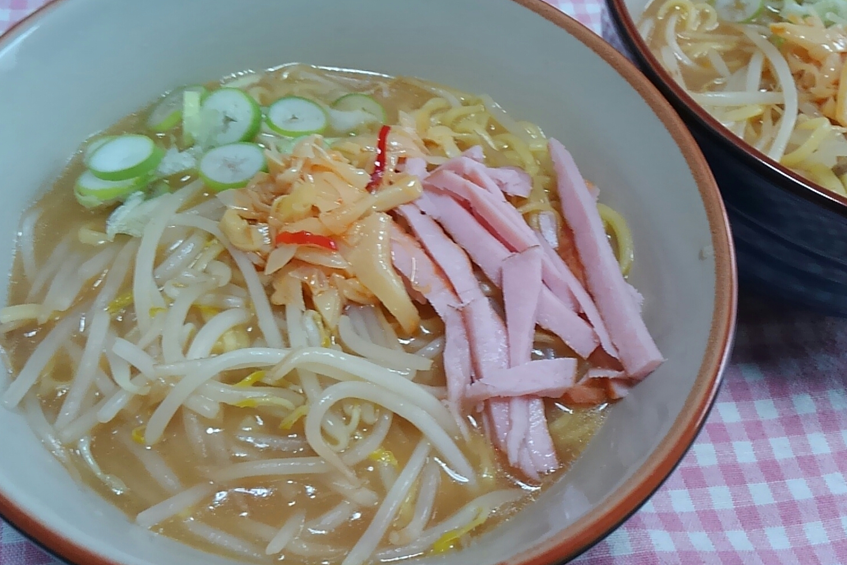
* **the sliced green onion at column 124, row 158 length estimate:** 0.7 inches
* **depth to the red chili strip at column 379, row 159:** 7.6 inches
